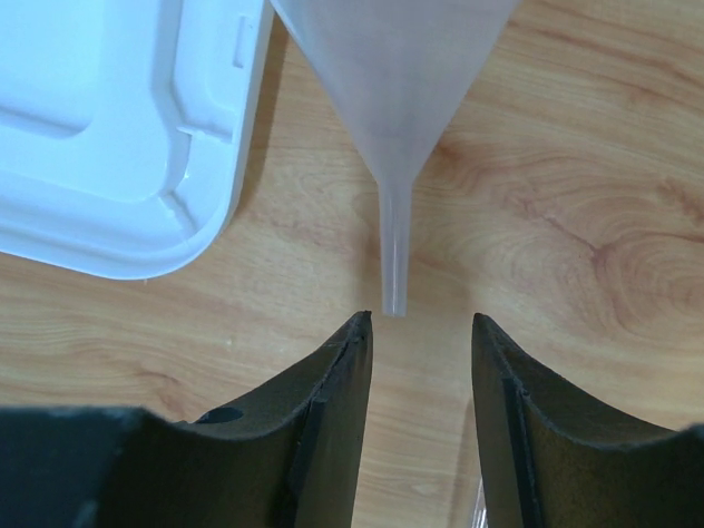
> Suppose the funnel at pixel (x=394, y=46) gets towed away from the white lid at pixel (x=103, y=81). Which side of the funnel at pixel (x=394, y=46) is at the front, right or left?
right
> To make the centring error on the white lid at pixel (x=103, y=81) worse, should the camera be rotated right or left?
right
